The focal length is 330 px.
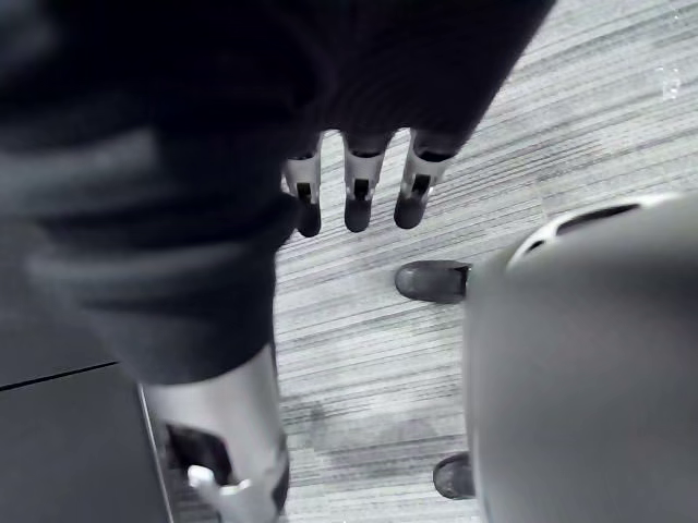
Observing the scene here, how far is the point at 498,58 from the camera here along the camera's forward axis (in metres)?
0.07

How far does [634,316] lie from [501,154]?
468 millimetres

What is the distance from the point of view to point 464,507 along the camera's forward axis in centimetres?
53.8

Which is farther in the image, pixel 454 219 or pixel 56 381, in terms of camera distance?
pixel 454 219

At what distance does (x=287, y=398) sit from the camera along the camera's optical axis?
0.64 meters

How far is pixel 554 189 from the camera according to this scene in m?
0.51

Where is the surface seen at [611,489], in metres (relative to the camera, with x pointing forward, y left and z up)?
(0.117, -0.099, -0.079)

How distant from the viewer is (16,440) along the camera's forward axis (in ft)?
0.96

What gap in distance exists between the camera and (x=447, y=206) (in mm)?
558

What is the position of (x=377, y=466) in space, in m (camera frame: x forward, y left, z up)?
(0.583, -0.067, -0.346)

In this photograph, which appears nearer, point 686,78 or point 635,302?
point 635,302

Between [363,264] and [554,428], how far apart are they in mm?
468

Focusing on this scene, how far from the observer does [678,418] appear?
0.11 meters

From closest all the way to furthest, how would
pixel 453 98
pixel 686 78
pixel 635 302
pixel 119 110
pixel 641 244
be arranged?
pixel 119 110
pixel 453 98
pixel 641 244
pixel 635 302
pixel 686 78

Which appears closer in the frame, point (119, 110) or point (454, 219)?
point (119, 110)

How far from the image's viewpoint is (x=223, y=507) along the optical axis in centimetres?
8.1

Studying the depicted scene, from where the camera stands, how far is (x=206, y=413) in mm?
67

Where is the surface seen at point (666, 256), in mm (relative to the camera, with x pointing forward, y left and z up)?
(108, -109, 5)

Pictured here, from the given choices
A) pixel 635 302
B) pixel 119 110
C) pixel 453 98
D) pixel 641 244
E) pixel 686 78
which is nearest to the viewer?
pixel 119 110

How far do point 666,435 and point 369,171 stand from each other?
148mm

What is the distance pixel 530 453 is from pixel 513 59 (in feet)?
0.53

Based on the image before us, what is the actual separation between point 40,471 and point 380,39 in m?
0.44

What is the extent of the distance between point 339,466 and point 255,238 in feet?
2.15
